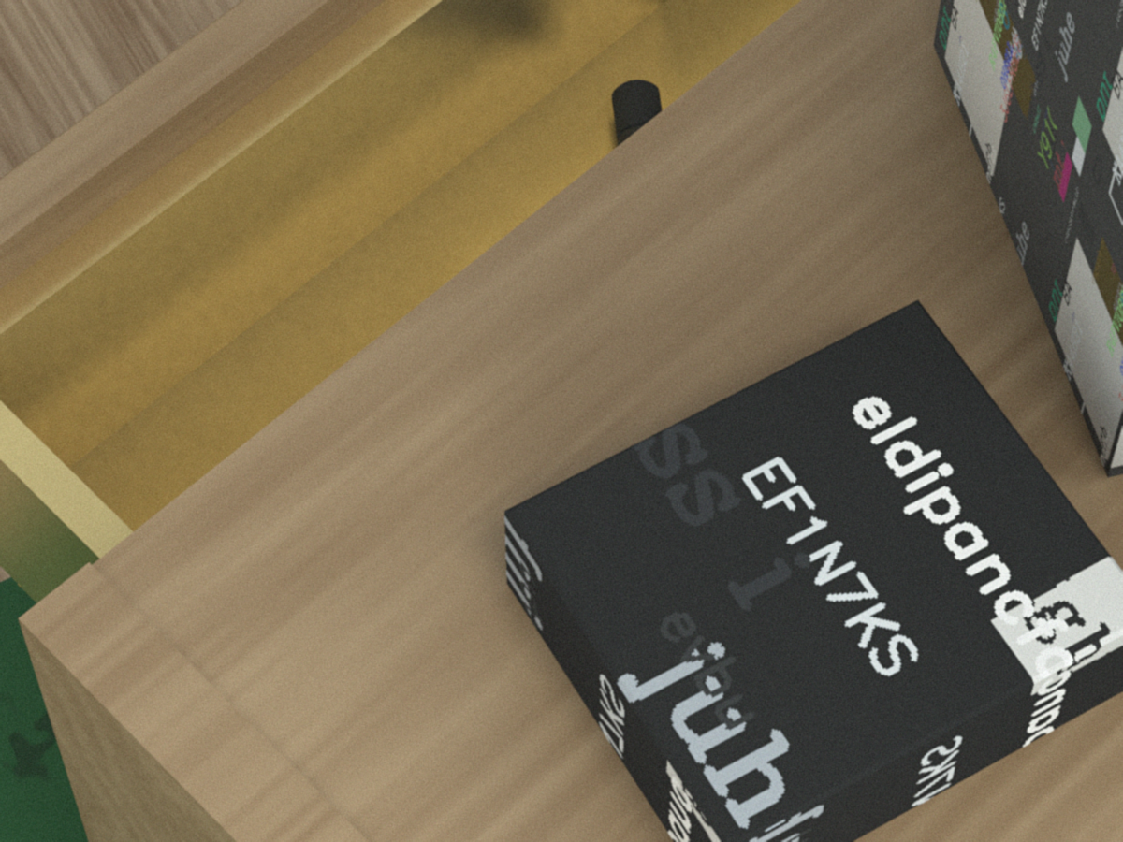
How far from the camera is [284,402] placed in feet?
2.308

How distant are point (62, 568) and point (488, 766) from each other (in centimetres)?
12.3

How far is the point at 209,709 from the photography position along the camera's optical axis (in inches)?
22.27

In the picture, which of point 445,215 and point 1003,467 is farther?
point 445,215

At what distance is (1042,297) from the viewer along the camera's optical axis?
60.1cm

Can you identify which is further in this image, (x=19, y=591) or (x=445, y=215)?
(x=19, y=591)

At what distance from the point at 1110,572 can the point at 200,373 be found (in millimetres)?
233

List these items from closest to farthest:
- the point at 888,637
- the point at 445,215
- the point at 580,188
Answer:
the point at 888,637, the point at 580,188, the point at 445,215

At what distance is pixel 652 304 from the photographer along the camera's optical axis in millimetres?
607

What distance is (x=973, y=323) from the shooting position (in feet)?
1.983

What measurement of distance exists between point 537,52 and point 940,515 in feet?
0.687

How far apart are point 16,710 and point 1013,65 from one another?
0.322 meters

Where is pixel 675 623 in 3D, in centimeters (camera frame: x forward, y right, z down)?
(54.3, 1.8, 3.3)

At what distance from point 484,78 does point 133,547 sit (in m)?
0.175

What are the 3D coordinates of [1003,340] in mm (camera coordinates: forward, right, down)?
(603, 80, -15)

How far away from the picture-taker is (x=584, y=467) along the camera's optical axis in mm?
590

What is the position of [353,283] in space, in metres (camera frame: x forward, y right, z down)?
(0.718, -0.045, -0.029)

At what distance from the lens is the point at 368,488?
0.587 meters

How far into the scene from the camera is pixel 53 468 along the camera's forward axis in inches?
24.65

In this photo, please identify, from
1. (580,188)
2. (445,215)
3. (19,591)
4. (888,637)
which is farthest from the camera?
(19,591)

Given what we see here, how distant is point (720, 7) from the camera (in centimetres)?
75.5

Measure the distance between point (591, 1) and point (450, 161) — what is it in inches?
1.83
